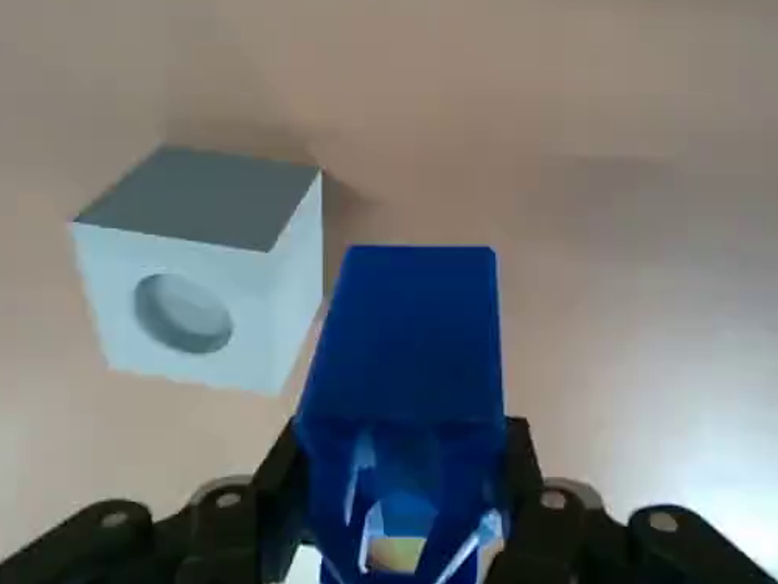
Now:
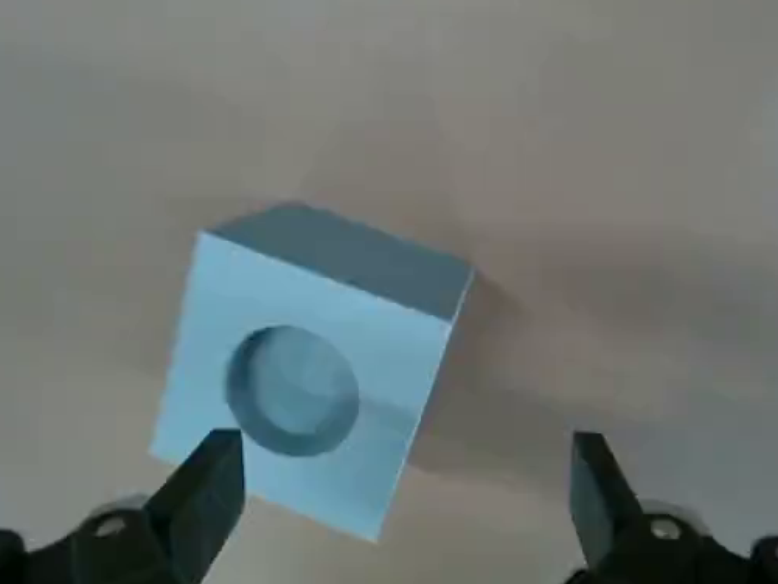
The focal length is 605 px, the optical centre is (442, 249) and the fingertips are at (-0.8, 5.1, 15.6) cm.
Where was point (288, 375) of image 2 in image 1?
[183, 296]
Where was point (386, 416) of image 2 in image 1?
[252, 321]
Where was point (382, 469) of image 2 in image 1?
[265, 353]
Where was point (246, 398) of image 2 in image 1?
[159, 319]
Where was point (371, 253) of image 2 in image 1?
[219, 192]
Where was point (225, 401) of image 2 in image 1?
[141, 329]
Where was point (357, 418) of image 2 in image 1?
[233, 325]
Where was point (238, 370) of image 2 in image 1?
[144, 303]
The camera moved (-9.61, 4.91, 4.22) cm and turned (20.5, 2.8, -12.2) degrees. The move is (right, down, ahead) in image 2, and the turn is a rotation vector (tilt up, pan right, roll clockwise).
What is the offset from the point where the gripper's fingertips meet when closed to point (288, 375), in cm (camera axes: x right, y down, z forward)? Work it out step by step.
In image 1: (183, 296)
Lens distortion: small
With the camera's turn undone = (183, 296) rotated by (-20.5, -2.8, 12.2) degrees = (95, 464)
Disparity in x = 95 - 288 = -193 px
Pixels from centre = 95 - 442 = -347 px
Depth = (focal length · move right - pixels from centre · move ahead) / disparity = (605 · (-9.61) - (-347) · 4.22) / (-193) = (-5814.05 - (-1464.34)) / (-193) = -4349.71 / (-193) = 22.5 cm
Right of the camera = (x - centre x) · depth / focal length = (288 - 442) · 22.5 / 605 = -5.7 cm
Down from the camera = (y - centre y) · depth / focal length = (375 - 249) · 22.5 / 605 = 4.7 cm
From the fingertips = (right, down, depth) - fingertips = (-5.7, 4.7, 22.5) - (-0.8, 5.1, 15.6) = (-4.9, -0.4, 6.9) cm
Between the fingers? no
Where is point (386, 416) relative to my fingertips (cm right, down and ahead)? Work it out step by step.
In image 1: (252, 321)
Lens distortion: small
With the camera's turn undone = (252, 321) rotated by (-20.5, -2.8, 12.2) degrees = (160, 509)
Disparity in x = 160 - 386 = -226 px
Pixels from centre = 160 - 442 = -282 px
Depth = (focal length · move right - pixels from centre · move ahead) / disparity = (605 · (-9.61) - (-282) · 4.22) / (-226) = (-5814.05 - (-1190.04)) / (-226) = -4624.01 / (-226) = 20.5 cm
Right of the camera = (x - centre x) · depth / focal length = (386 - 442) · 20.5 / 605 = -1.9 cm
Down from the camera = (y - centre y) · depth / focal length = (416 - 249) · 20.5 / 605 = 5.7 cm
From the fingertips = (right, down, depth) - fingertips = (-1.9, 5.7, 20.5) - (-0.8, 5.1, 15.6) = (-1.1, 0.6, 4.9) cm
Between the fingers? no
